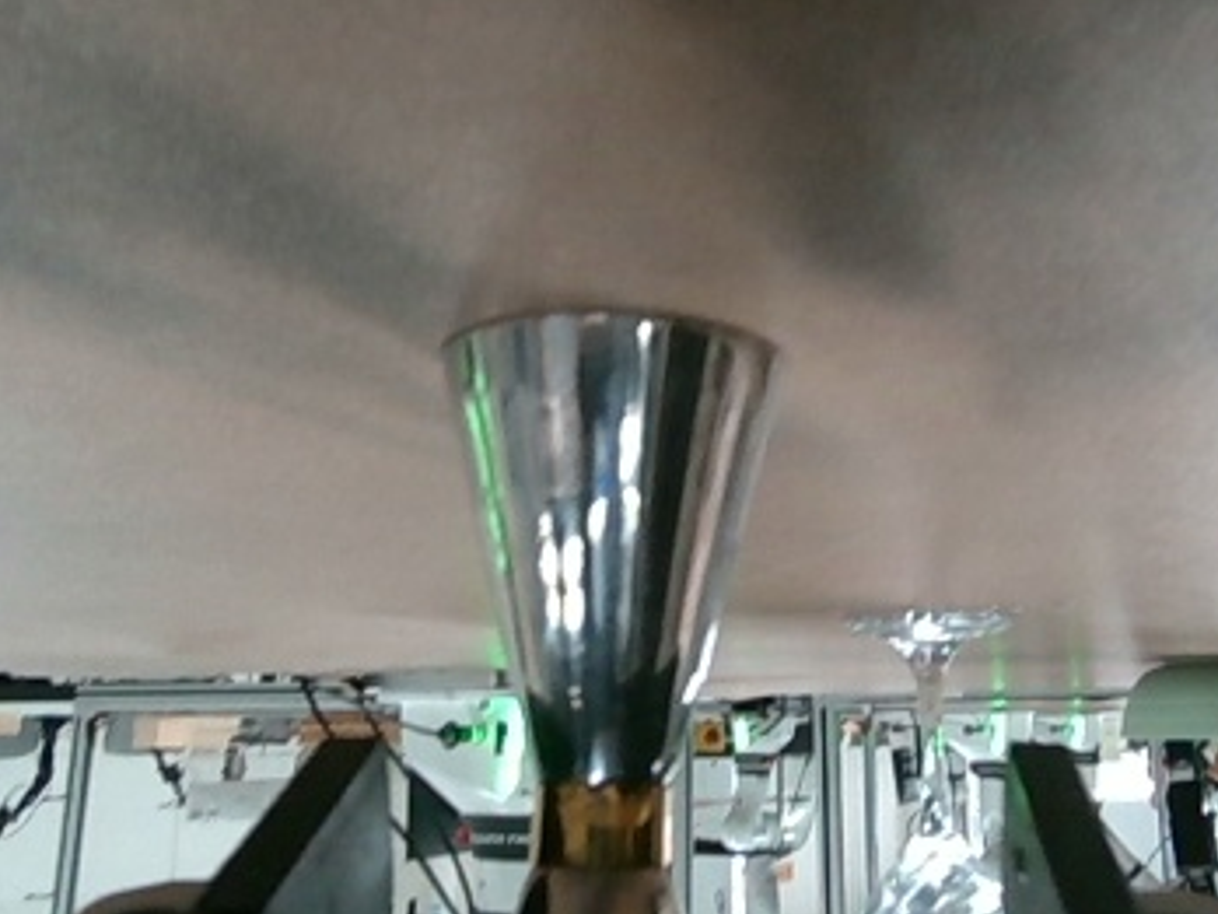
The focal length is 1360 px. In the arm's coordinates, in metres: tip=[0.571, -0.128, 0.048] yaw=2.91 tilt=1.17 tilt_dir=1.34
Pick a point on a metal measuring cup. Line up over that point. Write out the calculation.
Metal measuring cup: at (610, 495)
Where the gripper would land: (687, 400)
Offset right in the picture ≈ -0.005 m
Offset up in the picture ≈ 0.035 m, ignoring height (the point only appears below the landing spot because of the viewpoint)
Picture right, in the arm's axes = (cos(yaw), sin(yaw)) = (cos(2.91), sin(2.91)) = (-0.973, 0.230)
Picture up, in the arm's axes = (-sin(yaw), cos(yaw)) = (-0.230, -0.973)
Move = offset right × picture right + offset up × picture up = -0.005 × (-0.973, 0.230) + 0.035 × (-0.230, -0.973) = (-0.003, -0.035) m
New position = tip + move = (0.571, -0.128) + (-0.003, -0.035) = (0.568, -0.163) m
Length of the move = √((-0.003)² + (-0.035)²) = 0.035 m
Already lined up (within 0.02 m)? 0.035 ≥ 0.02, so no
